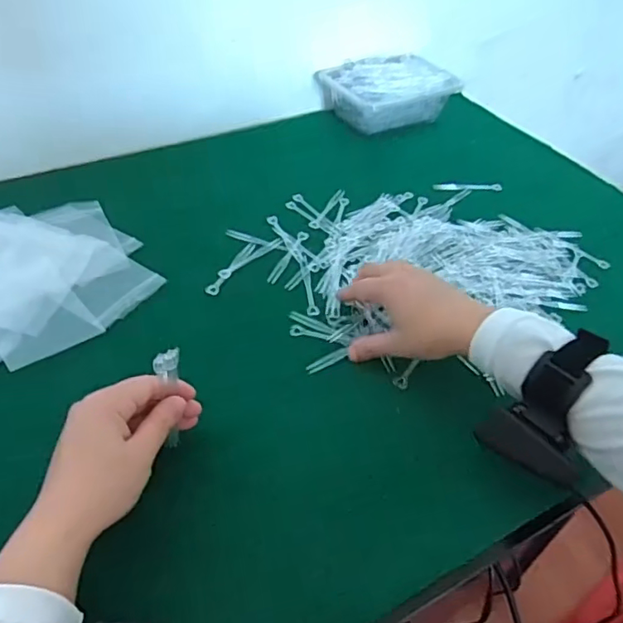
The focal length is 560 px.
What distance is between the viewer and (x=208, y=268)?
22.01 inches

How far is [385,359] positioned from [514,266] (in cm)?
19.1

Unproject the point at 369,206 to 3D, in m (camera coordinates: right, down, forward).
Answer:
(0.066, -0.121, 0.646)

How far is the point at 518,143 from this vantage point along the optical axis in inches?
30.62

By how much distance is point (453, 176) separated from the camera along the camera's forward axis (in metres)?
0.727

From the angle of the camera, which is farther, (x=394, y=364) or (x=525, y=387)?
(x=394, y=364)

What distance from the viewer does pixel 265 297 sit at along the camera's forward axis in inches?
21.23

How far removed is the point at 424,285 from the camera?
440 millimetres

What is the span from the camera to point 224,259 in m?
0.573

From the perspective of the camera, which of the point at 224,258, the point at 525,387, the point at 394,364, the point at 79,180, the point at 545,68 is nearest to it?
the point at 525,387

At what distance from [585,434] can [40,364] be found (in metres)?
0.416

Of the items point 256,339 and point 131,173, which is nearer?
point 256,339

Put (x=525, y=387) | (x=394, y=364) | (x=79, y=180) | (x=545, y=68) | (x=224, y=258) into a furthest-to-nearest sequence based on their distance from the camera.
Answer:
(x=545, y=68) > (x=79, y=180) > (x=224, y=258) > (x=394, y=364) > (x=525, y=387)

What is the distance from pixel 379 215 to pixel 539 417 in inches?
12.38

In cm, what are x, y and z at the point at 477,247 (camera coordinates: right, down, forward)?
(17.6, -6.8, 59.6)

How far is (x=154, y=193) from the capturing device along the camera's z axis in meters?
0.650

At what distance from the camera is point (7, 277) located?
1.717 ft

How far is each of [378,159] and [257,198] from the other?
19.3cm

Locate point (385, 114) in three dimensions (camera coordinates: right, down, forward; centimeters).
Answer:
(9.6, -25.5, 72.8)

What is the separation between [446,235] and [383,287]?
185 mm

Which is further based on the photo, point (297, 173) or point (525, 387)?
point (297, 173)

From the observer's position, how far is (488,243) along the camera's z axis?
603mm

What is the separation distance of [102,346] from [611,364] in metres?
0.399
